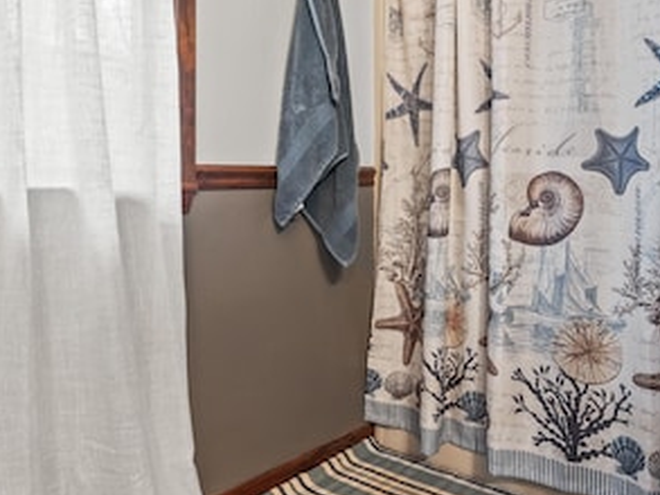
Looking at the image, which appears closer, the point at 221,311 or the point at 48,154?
the point at 48,154

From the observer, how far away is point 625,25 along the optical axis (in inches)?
58.3

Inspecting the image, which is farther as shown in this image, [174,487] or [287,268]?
[287,268]

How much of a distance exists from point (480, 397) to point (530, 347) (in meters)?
0.21

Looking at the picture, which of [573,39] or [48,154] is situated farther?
[573,39]

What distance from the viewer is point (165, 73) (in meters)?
1.26

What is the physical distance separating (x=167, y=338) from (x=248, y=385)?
1.32 feet

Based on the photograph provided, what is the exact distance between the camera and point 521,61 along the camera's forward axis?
162 centimetres

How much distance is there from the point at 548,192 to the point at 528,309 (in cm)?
30

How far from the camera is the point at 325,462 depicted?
1.88 m

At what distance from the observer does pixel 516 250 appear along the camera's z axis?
1.67 m

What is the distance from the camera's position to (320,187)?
1.75 meters

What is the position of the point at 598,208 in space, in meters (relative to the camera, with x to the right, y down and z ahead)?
(0.62, -0.10, 1.56)

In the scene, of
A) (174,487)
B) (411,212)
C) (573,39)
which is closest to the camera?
(174,487)

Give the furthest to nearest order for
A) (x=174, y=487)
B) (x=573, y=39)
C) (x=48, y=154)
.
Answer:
(x=573, y=39) > (x=174, y=487) > (x=48, y=154)

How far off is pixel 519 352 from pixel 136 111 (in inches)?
44.0

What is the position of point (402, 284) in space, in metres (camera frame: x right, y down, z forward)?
(0.20, 0.10, 1.94)

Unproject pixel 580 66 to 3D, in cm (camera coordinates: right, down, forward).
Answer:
(60, -45, 155)

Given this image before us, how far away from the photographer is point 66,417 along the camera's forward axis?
45.7 inches

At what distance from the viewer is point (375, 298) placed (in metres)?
1.99

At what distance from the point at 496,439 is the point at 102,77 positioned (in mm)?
1312

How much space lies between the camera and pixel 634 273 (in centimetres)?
153

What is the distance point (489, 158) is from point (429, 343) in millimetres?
532
